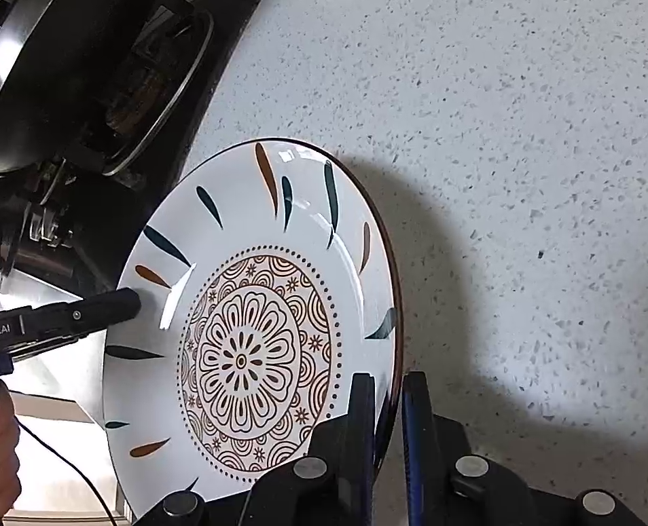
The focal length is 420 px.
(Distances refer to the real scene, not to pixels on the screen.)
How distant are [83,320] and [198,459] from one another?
108 millimetres

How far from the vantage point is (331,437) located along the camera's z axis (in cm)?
9.0

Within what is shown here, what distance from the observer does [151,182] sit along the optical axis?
0.342 metres

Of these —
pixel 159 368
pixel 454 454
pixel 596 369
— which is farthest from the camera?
pixel 159 368

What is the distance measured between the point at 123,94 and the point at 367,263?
0.353 m

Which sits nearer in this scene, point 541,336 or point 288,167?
point 541,336

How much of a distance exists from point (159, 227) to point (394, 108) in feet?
0.474

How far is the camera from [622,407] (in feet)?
0.340

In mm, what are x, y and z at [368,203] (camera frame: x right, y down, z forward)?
(16, -22, 150)

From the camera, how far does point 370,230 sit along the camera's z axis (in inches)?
5.85

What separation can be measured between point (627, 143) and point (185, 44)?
0.403m

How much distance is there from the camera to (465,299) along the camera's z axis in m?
0.151

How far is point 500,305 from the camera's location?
141 mm

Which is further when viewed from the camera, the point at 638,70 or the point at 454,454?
the point at 638,70

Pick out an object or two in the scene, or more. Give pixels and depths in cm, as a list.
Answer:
- wok (64,46): 26.6 cm

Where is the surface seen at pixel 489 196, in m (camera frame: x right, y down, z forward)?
(0.065, -0.027, 0.156)

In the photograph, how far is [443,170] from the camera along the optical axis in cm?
17.2

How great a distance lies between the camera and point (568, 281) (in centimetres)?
12.7
